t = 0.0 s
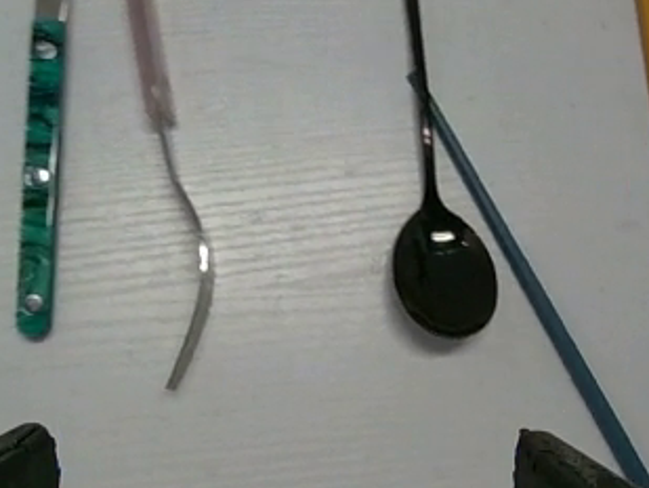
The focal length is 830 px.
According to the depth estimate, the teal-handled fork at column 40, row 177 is 30cm from the camera.
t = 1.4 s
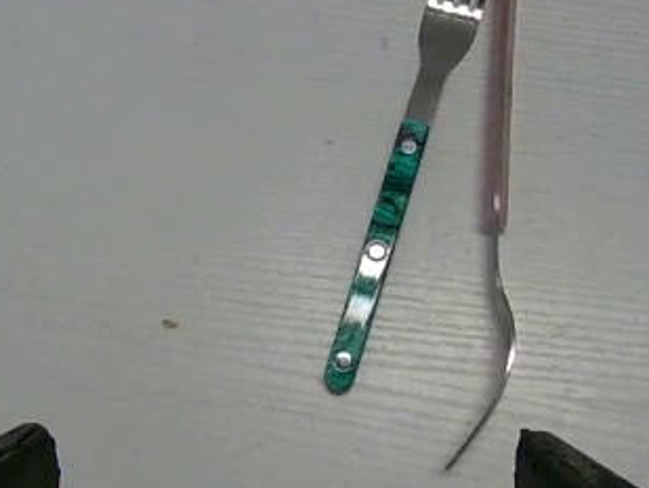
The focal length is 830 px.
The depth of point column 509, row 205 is 35cm.
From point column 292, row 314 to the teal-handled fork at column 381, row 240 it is 5cm.
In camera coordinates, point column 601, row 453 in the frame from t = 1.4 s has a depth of 31cm.
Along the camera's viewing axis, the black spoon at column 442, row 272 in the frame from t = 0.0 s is 30cm out.
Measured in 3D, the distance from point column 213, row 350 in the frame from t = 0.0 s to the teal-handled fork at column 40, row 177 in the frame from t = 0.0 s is 9cm.
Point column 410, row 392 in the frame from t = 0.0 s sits 31cm from the camera.
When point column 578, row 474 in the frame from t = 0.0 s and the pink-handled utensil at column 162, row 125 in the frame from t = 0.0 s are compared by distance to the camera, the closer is point column 578, row 474 in the frame from t = 0.0 s.
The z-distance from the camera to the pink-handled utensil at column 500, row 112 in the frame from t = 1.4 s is 36cm.
